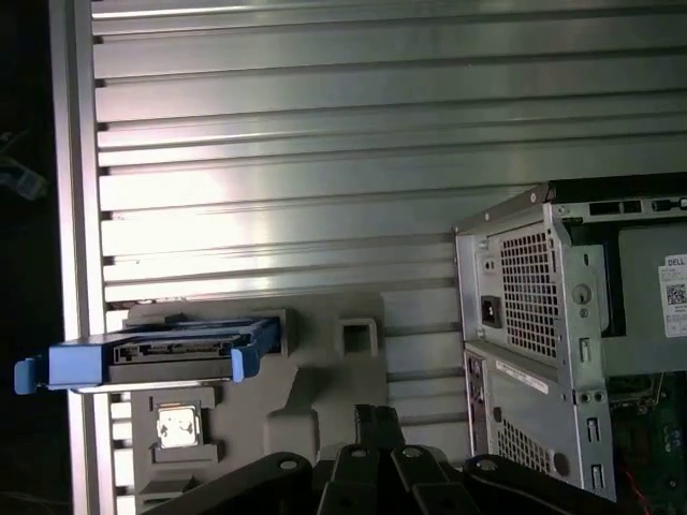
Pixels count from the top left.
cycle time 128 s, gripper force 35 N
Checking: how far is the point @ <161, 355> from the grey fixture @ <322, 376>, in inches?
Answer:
6.8 inches
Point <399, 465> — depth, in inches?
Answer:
4.2 inches
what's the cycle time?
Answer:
The cycle time is 128 s.
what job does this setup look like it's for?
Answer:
It looks like taking apart or assembling a desktop PC.
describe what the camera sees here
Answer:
A black gripper over a ribbed metal table, with a grey fixture holding a blue-framed part and a square metal chip, and an open Dell PC case on the right.
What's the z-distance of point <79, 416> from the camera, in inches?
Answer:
14.2 inches
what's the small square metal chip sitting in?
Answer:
a recess in the grey fixture
